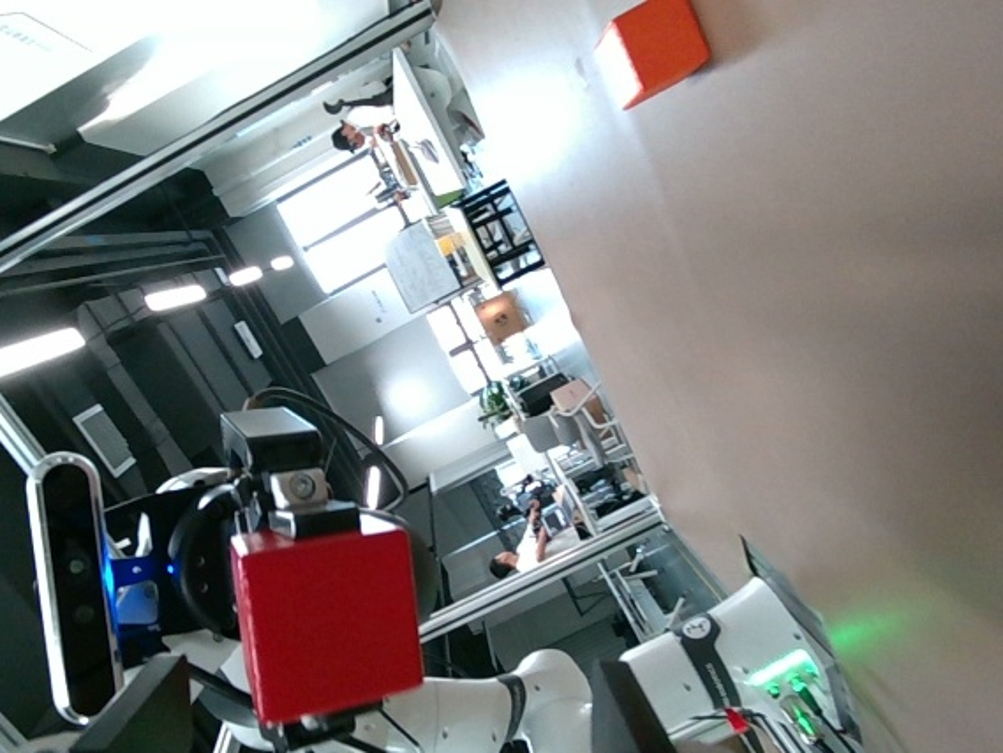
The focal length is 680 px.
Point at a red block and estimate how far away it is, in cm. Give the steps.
Pixel: (326, 618)
Opposite edges: (319, 537), (338, 711)
Size in pixels = sqrt((338 - 319)^2 + (711 - 537)^2) = 175 px
Real size ≈ 6.3 cm
Distance from the camera = focal length * real size / size in pixels = 680 * 6.3 / 175 = 24.5 cm
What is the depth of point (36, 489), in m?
0.312
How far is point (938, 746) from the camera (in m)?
0.634
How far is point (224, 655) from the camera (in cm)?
35.7
